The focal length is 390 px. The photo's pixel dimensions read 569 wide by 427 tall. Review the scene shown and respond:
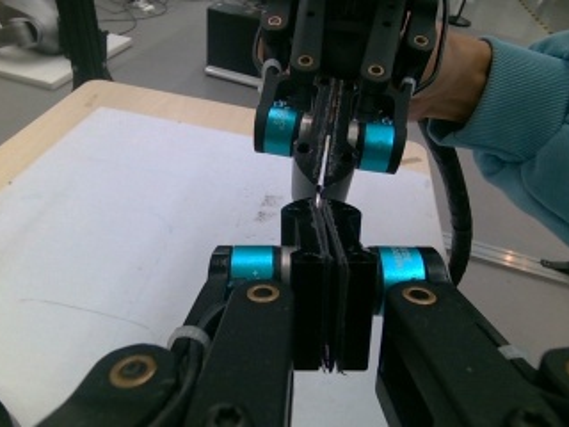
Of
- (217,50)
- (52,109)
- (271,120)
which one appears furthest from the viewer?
(217,50)

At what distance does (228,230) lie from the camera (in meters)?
0.428

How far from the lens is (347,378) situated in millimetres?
324

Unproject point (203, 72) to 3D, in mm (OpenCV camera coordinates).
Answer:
(-464, -810, 2201)

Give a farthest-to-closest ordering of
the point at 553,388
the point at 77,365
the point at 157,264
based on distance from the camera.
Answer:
the point at 157,264
the point at 77,365
the point at 553,388

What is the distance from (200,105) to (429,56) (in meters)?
0.573

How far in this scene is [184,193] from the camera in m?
0.464

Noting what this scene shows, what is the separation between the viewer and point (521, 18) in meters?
3.101

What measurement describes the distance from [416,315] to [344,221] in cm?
4.3

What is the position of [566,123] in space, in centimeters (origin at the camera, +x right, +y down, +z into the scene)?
(17.1, -5.4, 23.4)

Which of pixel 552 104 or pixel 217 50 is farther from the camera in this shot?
pixel 217 50

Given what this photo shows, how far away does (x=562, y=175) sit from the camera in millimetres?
243

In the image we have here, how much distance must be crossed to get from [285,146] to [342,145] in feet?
0.065

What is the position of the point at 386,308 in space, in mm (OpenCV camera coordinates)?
(19, 18, 73)

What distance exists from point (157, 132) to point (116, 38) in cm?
214.3

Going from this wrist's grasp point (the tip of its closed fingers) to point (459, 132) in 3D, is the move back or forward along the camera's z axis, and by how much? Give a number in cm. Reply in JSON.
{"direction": "forward", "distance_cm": 13.7}

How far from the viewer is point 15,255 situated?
36.4cm

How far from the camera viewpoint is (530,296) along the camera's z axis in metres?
1.360

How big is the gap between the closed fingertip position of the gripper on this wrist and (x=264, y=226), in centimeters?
32.9

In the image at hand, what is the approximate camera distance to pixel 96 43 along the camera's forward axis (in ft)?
4.150

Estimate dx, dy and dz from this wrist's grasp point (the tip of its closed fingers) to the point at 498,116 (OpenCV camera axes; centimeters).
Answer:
(12.3, -6.7, 12.2)

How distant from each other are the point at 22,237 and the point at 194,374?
409 millimetres

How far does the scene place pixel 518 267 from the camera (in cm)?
145.5

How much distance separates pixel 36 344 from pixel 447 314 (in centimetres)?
34.3

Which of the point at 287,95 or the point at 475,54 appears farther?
the point at 475,54

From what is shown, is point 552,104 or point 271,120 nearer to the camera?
point 271,120

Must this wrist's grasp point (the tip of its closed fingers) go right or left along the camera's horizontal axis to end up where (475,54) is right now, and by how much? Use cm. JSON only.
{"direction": "right", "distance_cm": 10.3}
